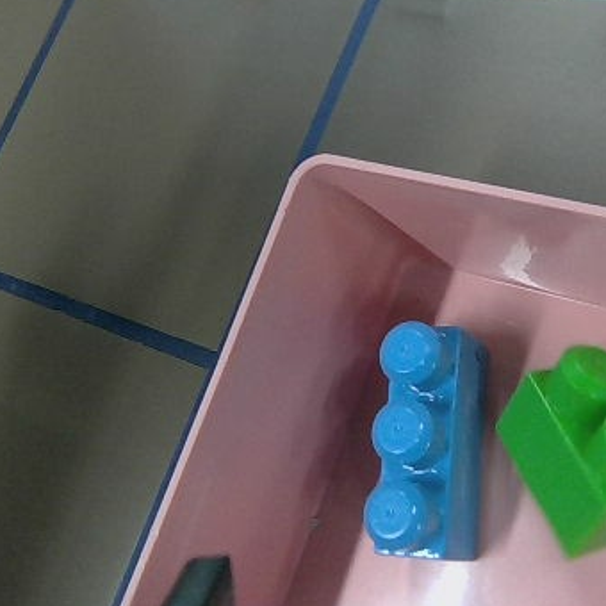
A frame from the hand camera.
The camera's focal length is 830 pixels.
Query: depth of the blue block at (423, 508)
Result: 31.8 cm
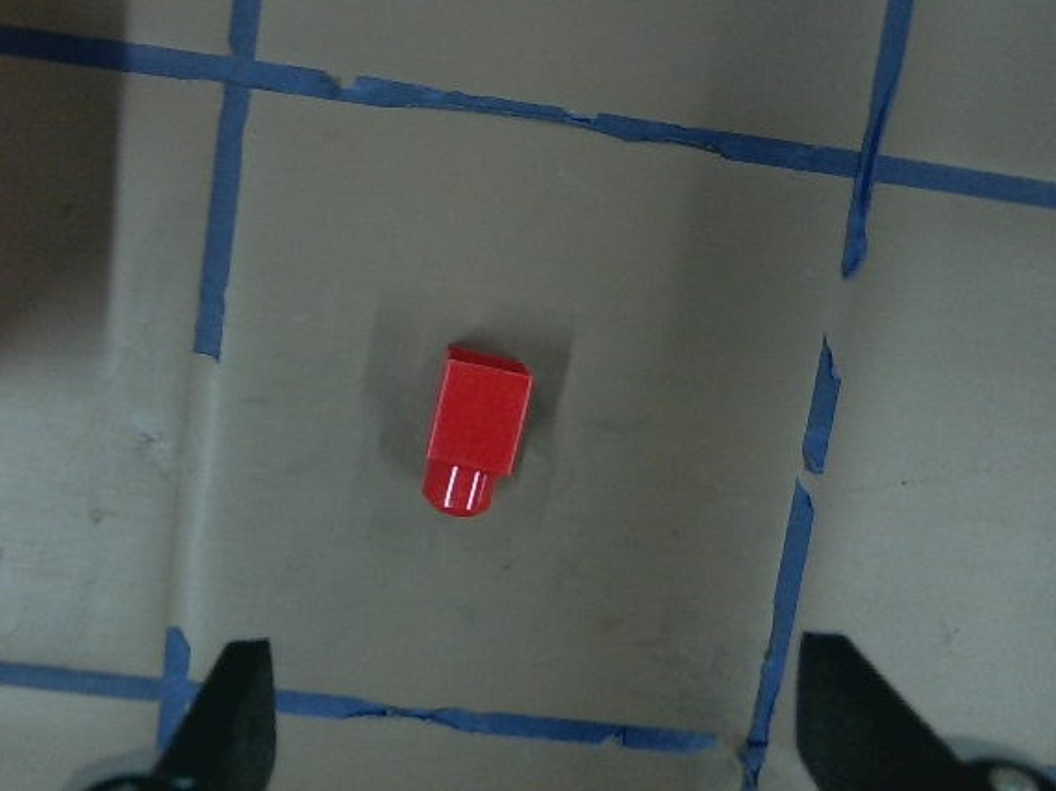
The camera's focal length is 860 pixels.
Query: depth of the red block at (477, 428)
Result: 29.9 cm
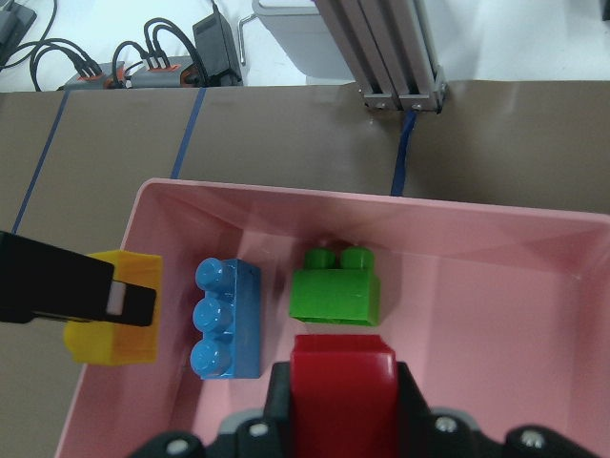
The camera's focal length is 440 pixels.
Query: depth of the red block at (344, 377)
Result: 13.2 cm
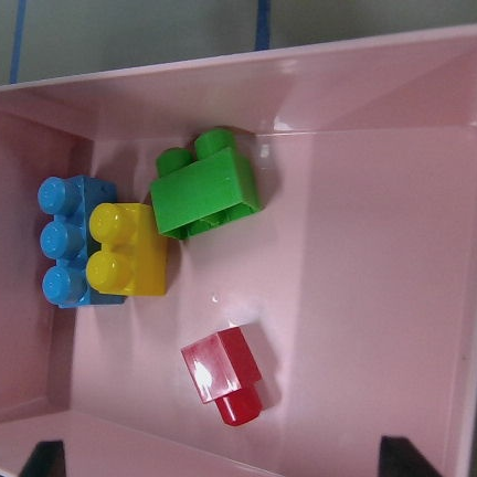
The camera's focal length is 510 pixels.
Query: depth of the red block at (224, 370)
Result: 31.8 cm
